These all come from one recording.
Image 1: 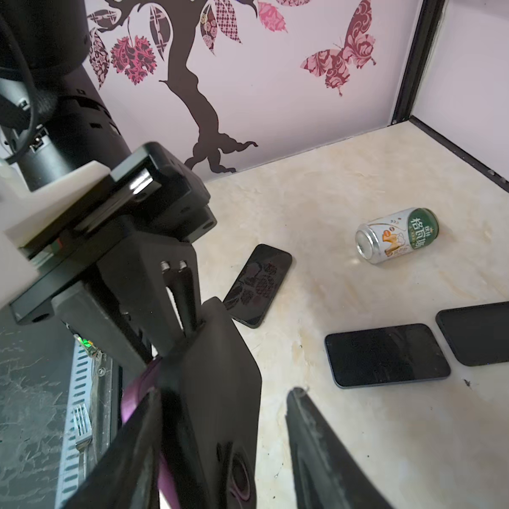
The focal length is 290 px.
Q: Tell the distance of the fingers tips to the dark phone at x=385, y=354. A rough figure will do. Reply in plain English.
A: The gap between the jaw tips and the dark phone at x=385, y=354 is about 15 inches.
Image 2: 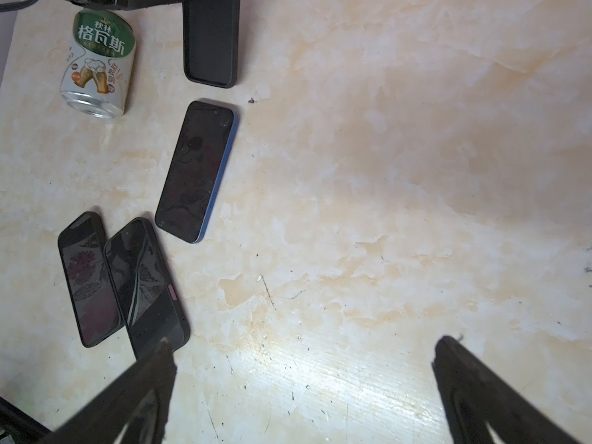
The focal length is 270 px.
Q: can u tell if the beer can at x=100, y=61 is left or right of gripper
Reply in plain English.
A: To bring the tool in line with the beer can at x=100, y=61, nudge it left.
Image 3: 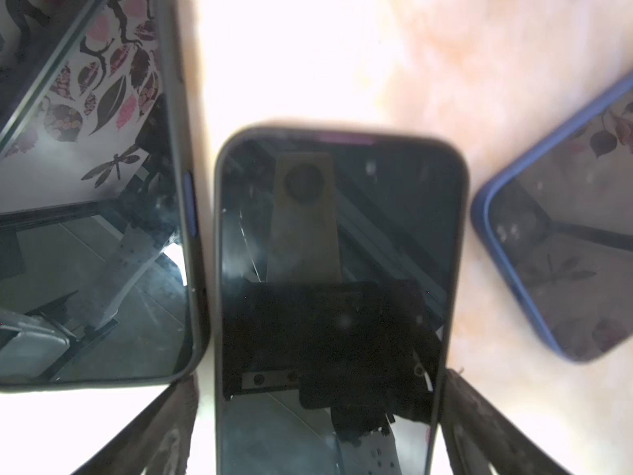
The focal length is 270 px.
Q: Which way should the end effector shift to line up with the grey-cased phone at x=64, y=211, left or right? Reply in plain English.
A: Relative to the gripper, the grey-cased phone at x=64, y=211 is on the left.
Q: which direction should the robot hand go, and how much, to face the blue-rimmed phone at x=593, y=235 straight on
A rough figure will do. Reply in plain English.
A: The horizontal and vertical correction to target the blue-rimmed phone at x=593, y=235 is 4 inches right and 2 inches up.
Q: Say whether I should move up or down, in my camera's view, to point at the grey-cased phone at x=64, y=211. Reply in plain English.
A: Per the wrist feed, pointing the jaws at the grey-cased phone at x=64, y=211 needs a move up.
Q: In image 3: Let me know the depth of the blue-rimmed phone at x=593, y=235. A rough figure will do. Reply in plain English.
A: The distance from the camera to the blue-rimmed phone at x=593, y=235 comes out to 3 inches.
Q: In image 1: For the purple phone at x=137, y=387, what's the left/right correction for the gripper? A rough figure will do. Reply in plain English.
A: In the left-right direction, the purple phone at x=137, y=387 is displaced from the claw by 1 inch left.
